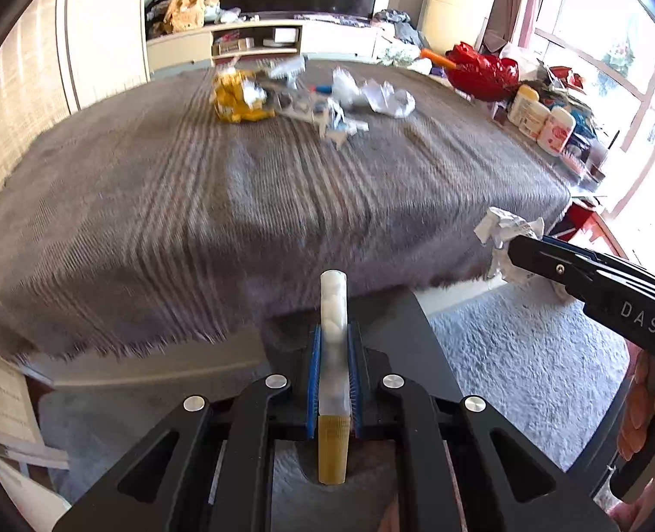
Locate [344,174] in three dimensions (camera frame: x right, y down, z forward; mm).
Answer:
(13, -70, 195)

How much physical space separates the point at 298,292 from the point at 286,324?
66 millimetres

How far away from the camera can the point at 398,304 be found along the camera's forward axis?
0.311m

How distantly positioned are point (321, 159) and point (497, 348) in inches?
23.66

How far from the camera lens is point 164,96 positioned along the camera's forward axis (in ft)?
0.993

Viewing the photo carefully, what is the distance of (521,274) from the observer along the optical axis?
0.130m

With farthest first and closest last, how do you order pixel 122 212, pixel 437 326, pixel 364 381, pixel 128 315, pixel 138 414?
pixel 437 326, pixel 138 414, pixel 128 315, pixel 122 212, pixel 364 381

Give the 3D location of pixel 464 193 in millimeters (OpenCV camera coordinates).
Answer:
(119, -63, 204)

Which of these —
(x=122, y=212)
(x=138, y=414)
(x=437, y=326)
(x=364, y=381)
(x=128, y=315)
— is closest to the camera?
(x=364, y=381)

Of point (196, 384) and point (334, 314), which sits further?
point (196, 384)

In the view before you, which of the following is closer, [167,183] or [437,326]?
[167,183]

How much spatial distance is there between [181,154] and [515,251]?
0.265 m

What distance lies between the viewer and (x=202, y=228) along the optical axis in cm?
15.1

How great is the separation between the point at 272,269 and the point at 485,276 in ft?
1.113

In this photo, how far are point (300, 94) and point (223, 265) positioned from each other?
20.3 cm

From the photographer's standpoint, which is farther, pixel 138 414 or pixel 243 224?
pixel 138 414

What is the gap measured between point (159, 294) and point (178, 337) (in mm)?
85

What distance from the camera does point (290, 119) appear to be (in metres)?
0.248

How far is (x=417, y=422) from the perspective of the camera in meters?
0.056

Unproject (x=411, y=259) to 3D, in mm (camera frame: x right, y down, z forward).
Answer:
(83, -6, 253)

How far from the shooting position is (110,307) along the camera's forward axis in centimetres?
15.8

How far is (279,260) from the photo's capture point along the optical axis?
182 millimetres

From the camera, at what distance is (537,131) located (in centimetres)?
37.3
